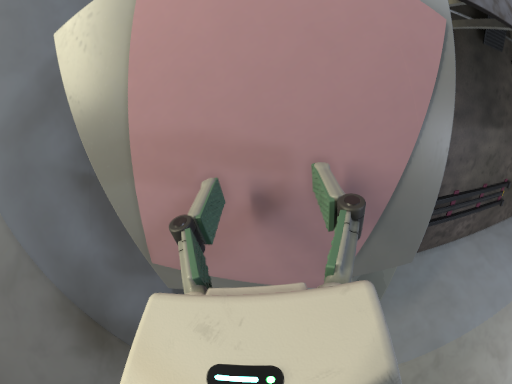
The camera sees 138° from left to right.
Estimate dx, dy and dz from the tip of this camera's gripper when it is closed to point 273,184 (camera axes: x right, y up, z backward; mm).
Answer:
(8, 5, -29)

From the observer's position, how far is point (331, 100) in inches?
5.69

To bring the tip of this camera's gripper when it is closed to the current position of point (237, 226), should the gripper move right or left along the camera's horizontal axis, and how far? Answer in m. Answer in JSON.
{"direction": "left", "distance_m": 0.027}

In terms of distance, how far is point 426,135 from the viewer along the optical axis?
15.2 cm

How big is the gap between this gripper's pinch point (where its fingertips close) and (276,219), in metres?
0.059

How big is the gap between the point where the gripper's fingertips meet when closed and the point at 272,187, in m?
0.031

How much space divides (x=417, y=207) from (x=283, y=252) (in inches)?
6.61

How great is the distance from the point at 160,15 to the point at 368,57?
0.530ft

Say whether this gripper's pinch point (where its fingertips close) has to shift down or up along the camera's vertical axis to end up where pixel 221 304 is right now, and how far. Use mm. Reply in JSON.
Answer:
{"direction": "down", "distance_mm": 36}

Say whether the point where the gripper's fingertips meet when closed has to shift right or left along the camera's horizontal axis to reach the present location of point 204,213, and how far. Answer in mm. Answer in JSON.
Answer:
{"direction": "left", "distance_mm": 40}

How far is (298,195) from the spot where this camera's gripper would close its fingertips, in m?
0.046

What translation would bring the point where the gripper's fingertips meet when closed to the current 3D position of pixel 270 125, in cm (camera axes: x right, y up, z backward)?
(0.4, 5.0, -0.1)

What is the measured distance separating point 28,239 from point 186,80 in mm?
618

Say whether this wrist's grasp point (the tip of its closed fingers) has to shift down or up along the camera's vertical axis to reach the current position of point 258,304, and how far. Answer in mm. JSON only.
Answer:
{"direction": "down", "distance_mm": 34}

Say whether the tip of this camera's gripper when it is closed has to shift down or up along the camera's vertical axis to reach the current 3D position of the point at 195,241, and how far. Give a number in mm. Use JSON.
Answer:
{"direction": "down", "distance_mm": 29}

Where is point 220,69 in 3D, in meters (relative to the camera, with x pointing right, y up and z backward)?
(-0.026, 0.090, -0.137)

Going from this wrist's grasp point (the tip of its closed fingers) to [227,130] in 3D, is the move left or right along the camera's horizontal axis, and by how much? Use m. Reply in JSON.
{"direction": "left", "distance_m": 0.030}

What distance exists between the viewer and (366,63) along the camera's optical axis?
12.6cm

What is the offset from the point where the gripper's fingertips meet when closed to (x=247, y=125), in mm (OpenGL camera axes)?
(-14, 50, -1)

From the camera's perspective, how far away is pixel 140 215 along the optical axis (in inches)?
8.50
